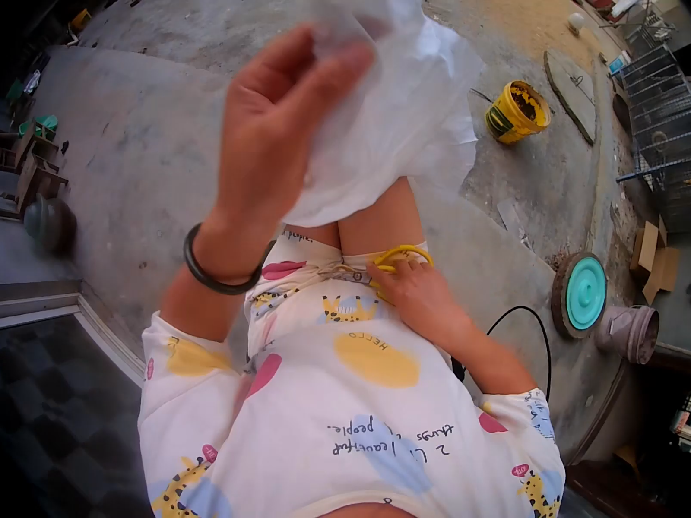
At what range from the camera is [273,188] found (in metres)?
0.12

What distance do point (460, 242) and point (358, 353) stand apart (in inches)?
31.66

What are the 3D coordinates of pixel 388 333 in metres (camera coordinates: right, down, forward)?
(0.058, 0.102, 0.353)

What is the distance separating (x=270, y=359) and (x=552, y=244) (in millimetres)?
1401

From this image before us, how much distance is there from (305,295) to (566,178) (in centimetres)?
159.3

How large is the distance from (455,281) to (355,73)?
94.5 cm

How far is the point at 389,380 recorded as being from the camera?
10.26 inches

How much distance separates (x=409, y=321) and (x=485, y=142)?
3.685 feet

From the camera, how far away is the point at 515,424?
231 mm

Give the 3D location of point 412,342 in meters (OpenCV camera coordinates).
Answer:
(0.088, 0.112, 0.335)

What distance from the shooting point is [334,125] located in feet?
0.42

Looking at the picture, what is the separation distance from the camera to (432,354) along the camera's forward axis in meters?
0.31

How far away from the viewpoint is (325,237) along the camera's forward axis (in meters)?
0.47

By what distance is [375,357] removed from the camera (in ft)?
1.00

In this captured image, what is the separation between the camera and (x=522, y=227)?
3.427 feet

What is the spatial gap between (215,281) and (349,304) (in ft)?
0.77

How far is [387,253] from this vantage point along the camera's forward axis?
42.7 cm

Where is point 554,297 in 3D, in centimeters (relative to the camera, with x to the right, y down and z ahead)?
(94.3, 18.0, 92.1)
